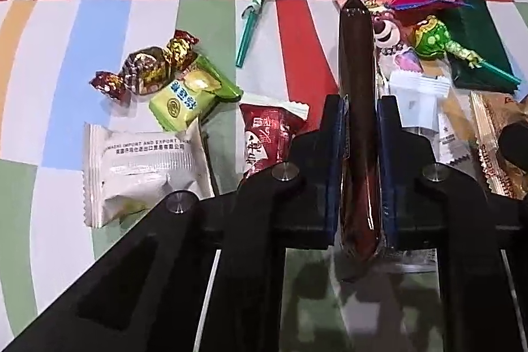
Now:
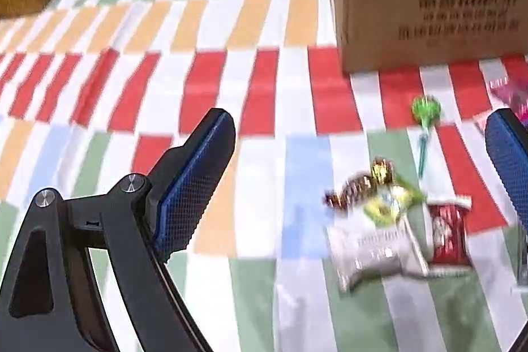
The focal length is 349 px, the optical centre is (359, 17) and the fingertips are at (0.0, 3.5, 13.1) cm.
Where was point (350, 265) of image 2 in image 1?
[100, 187]
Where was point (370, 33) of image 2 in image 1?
out of view
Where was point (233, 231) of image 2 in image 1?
[1, 121]
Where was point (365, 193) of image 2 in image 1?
[150, 80]
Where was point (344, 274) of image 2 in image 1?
[98, 200]
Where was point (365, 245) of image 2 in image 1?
[124, 159]
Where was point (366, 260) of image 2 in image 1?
[119, 183]
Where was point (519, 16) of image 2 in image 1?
out of view
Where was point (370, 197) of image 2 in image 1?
[159, 87]
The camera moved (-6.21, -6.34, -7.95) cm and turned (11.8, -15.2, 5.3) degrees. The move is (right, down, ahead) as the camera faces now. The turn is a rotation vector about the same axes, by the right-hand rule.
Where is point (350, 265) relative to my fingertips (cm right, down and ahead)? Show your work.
Match in image 1: (100, 187)
Lens distortion: too large to triangulate
Depth by eye ~ 19.6 cm
Right of the camera ~ -0.6 cm
Down from the camera ~ 17.1 cm
Offset = (right, down, depth) - fingertips = (-0.6, 17.1, 19.6) - (0.0, 3.5, 13.1) = (-0.6, 13.6, 6.5) cm
Between the fingers? no
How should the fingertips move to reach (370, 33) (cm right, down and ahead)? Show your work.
Match in image 1: out of view, so can't triangulate
Depth by eye ~ 31.7 cm
Right of the camera = (x - centre x) * depth / focal length = (370 - 359) * 31.7 / 349 = 1.0 cm
Down from the camera = (y - centre y) * depth / focal length = (33 - 17) * 31.7 / 349 = 1.5 cm
Offset = (right, down, depth) - fingertips = (1.0, 1.5, 31.7) - (0.0, 3.5, 13.1) = (1.0, -2.0, 18.6) cm
Between the fingers? no
